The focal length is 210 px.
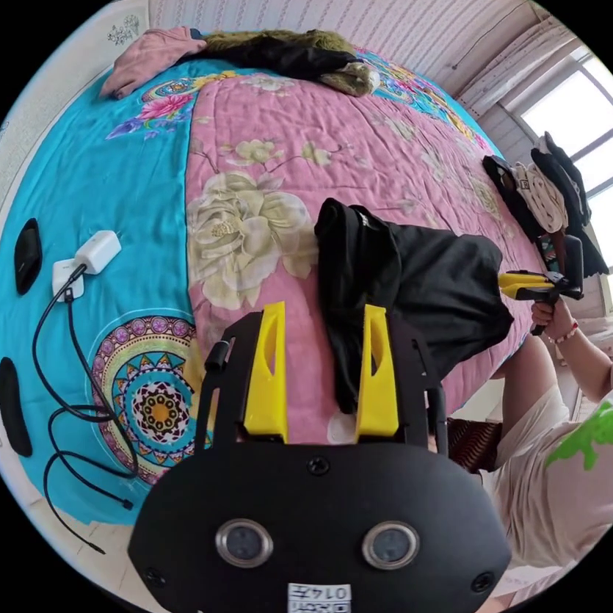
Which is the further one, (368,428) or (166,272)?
(166,272)

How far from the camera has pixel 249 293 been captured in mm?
202

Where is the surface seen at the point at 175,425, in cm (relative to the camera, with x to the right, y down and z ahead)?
(-13.7, 12.0, 16.7)

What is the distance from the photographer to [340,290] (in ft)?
0.69

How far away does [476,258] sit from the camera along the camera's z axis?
251 millimetres

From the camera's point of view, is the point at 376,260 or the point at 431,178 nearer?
the point at 376,260

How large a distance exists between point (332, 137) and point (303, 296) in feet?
1.05

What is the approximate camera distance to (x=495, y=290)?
258 millimetres

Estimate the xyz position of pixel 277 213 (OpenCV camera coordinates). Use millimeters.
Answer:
(-38, -117, 245)

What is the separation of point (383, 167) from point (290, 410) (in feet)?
1.38

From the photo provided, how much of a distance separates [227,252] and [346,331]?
15.4 centimetres

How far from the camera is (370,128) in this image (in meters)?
0.35

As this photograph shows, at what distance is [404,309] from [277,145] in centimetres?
31.5

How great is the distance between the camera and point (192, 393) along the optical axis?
179mm

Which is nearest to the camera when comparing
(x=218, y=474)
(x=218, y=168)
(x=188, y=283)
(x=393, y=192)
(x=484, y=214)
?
(x=218, y=474)

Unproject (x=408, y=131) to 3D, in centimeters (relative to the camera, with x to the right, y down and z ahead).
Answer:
(27.6, -50.0, 40.7)

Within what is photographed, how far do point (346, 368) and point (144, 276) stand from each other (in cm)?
24.3

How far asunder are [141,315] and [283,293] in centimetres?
15.5

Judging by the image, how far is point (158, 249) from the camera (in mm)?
207

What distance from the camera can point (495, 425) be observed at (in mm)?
408

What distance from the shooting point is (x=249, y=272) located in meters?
0.21

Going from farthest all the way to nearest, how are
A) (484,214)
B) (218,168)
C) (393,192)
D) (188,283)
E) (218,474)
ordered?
(484,214)
(393,192)
(218,168)
(188,283)
(218,474)

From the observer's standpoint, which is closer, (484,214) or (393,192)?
(393,192)
